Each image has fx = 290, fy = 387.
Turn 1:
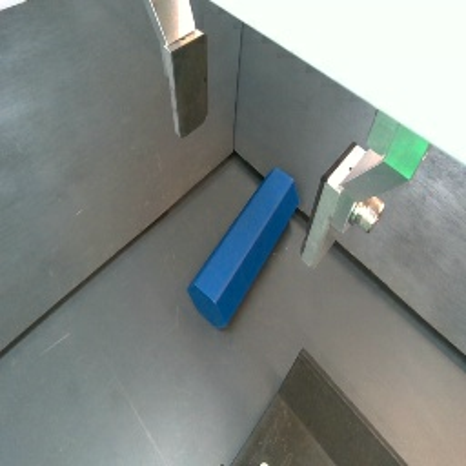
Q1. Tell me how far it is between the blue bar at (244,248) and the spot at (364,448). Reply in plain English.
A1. Around 16.1 centimetres, point to point.

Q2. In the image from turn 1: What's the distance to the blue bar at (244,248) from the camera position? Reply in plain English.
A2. It's roughly 28.7 centimetres from the lens.

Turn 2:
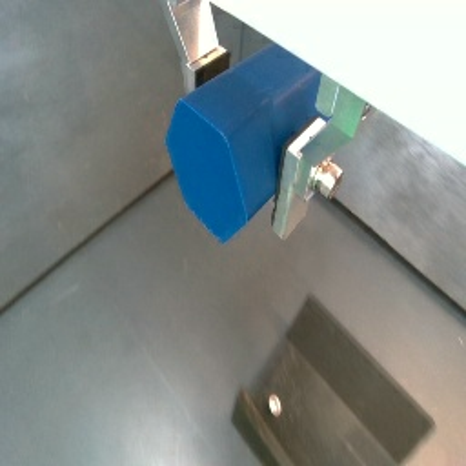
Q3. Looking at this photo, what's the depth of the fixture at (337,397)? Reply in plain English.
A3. Roughly 25.1 centimetres from the viewpoint.

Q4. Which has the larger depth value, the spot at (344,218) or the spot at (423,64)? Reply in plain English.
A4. I think the spot at (344,218).

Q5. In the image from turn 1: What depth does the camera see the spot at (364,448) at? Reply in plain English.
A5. It's roughly 22.1 centimetres from the lens.

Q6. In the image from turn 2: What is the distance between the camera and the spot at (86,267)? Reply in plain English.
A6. That's 30.5 centimetres.

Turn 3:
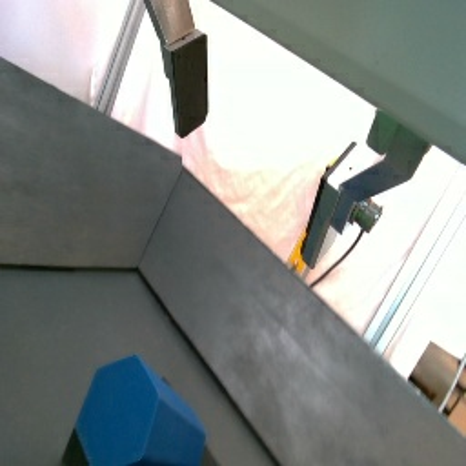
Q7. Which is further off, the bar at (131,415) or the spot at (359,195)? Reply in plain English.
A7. It's the bar at (131,415).

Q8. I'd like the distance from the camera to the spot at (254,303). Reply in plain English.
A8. Looks like 48.8 centimetres.

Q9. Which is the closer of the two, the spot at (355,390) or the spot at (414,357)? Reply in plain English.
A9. The spot at (355,390) is closer.

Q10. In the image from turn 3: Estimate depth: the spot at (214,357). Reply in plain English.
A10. About 44.1 centimetres from the camera.

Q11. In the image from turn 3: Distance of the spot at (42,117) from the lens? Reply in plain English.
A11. Maybe 40.6 centimetres.

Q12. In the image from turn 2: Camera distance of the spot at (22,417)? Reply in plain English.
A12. The depth is 24.0 centimetres.

